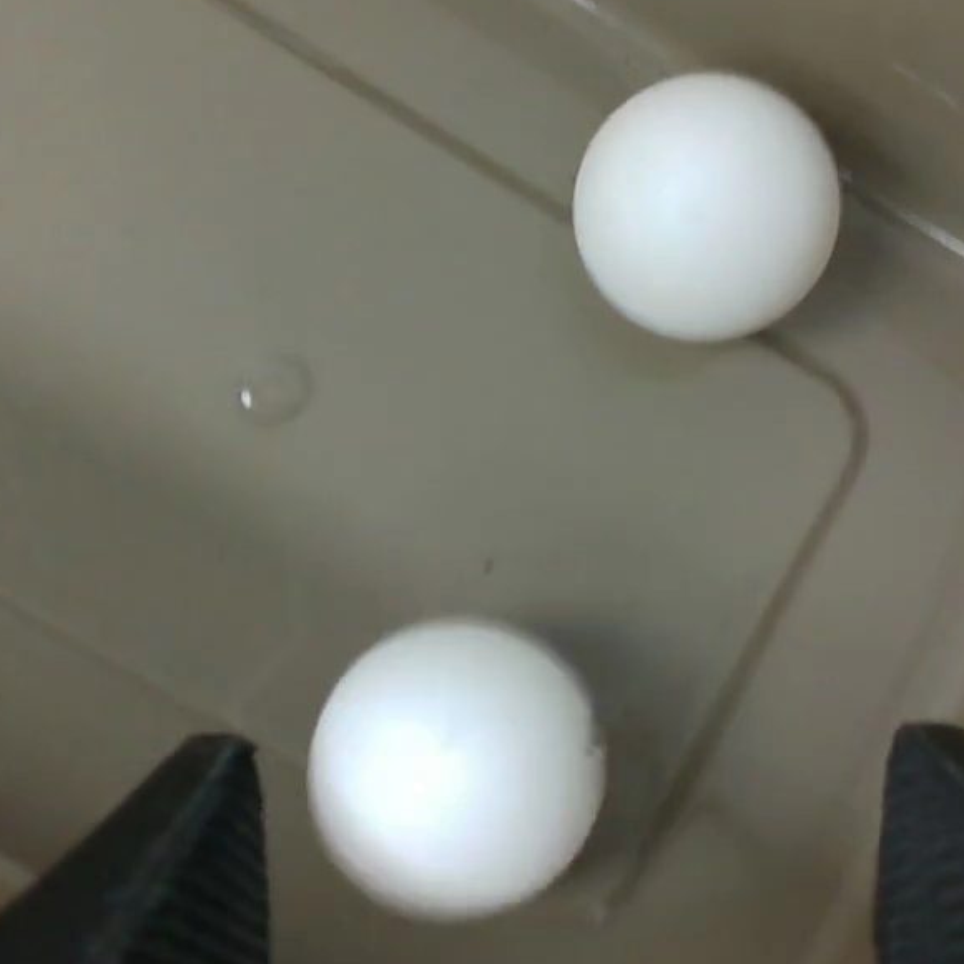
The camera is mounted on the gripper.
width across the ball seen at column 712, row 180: 3.9 cm
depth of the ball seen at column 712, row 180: 21.8 cm
